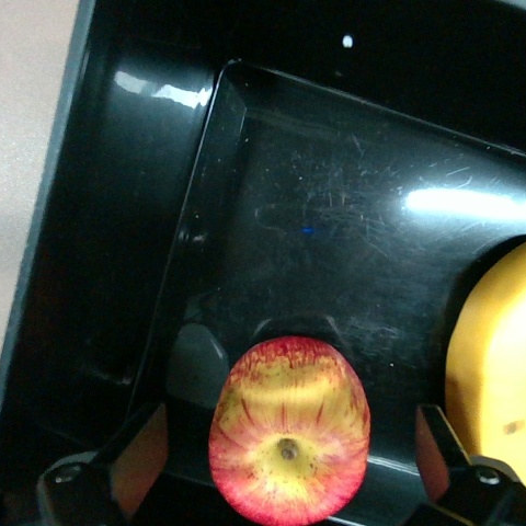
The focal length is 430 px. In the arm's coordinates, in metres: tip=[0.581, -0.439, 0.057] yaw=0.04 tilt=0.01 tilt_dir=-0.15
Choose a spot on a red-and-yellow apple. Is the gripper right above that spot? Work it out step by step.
Red-and-yellow apple: at (289, 430)
Spot straight below the gripper: (291, 428)
Error right in the image ≈ 0.000 m
Error up in the image ≈ 0.002 m
Image right, in the arm's axes = (cos(yaw), sin(yaw)) = (cos(0.04), sin(0.04)) = (0.999, 0.040)
Image up, in the arm's axes = (-sin(yaw), cos(yaw)) = (-0.040, 0.999)
Move = error right × image right + error up × image up = 0.000 × (0.999, 0.040) + 0.002 × (-0.040, 0.999) = (0.000, 0.002) m
Target = tip + move = (0.581, -0.439) + (0.000, 0.002) = (0.581, -0.437) m
Length of the move = √(0.000² + 0.002²) = 0.002 m
Lined up (within 0.02 m)? 0.002 < 0.02, so yes
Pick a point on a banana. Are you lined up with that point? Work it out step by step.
Banana: at (513, 351)
Spot straight below the gripper: (291, 428)
Error right in the image ≈ 0.098 m
Error up in the image ≈ 0.021 m
Image right, in the arm's axes = (cos(yaw), sin(yaw)) = (cos(0.04), sin(0.04)) = (0.999, 0.040)
Image up, in the arm's axes = (-sin(yaw), cos(yaw)) = (-0.040, 0.999)
Move = error right × image right + error up × image up = 0.098 × (0.999, 0.040) + 0.021 × (-0.040, 0.999) = (0.097, 0.025) m
Target = tip + move = (0.581, -0.439) + (0.097, 0.025) = (0.678, -0.414) m
Length of the move = √(0.097² + 0.025²) = 0.100 m
Lined up (within 0.02 m)? 0.100 ≥ 0.02, so no
